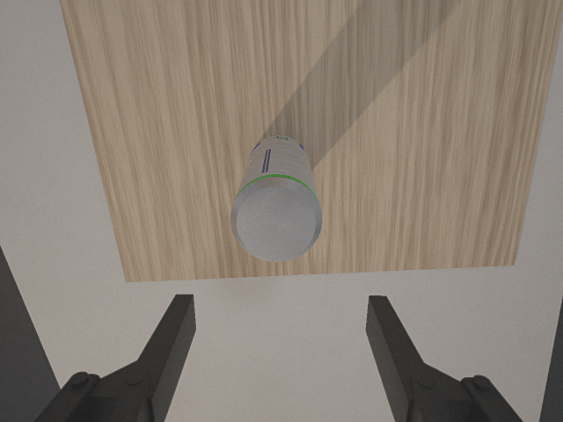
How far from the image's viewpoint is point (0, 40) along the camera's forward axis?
309mm

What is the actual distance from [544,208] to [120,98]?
0.393 meters

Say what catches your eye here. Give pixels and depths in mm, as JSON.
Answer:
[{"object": "can", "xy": [276, 202], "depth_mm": 213}]

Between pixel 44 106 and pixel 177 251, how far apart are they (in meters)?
0.169

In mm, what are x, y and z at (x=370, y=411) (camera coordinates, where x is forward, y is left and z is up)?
(455, -106, -238)

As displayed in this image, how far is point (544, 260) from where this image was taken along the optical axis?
38.0 centimetres

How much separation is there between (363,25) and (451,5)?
0.223 ft

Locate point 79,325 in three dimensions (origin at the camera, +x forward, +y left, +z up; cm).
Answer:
(41.2, 21.6, -12.3)

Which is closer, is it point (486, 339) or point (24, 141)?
point (24, 141)

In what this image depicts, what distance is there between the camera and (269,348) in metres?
0.422

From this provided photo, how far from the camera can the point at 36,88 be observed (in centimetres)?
32.2

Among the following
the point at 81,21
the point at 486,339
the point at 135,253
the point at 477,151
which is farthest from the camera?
the point at 486,339

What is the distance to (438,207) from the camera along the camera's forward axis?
0.356 m

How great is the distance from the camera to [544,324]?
40.8cm

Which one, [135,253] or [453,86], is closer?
[453,86]

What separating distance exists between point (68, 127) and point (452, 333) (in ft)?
1.409

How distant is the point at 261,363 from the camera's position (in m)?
0.429

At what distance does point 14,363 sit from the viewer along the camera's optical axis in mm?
1320
